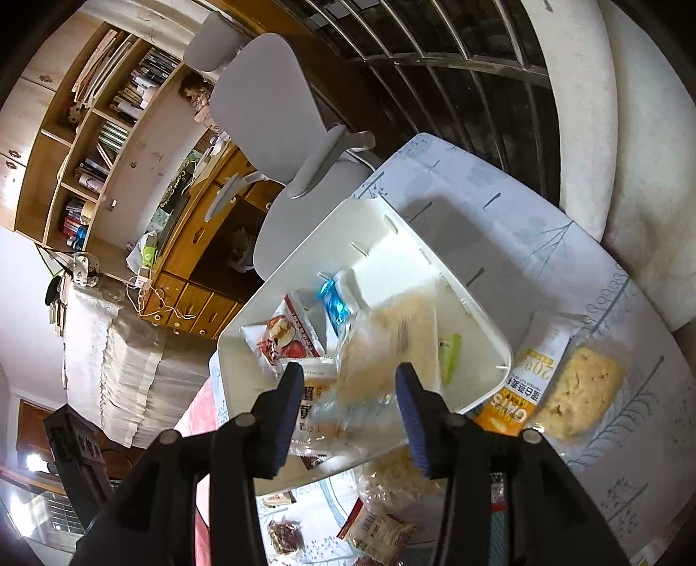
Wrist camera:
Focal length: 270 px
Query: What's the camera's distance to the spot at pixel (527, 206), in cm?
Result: 24.3 centimetres.
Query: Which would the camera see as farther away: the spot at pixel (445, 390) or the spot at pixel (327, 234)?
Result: The spot at pixel (327, 234).
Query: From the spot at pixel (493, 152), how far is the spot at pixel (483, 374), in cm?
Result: 56.5 centimetres.
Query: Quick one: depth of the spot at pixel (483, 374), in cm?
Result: 22.5 centimetres.
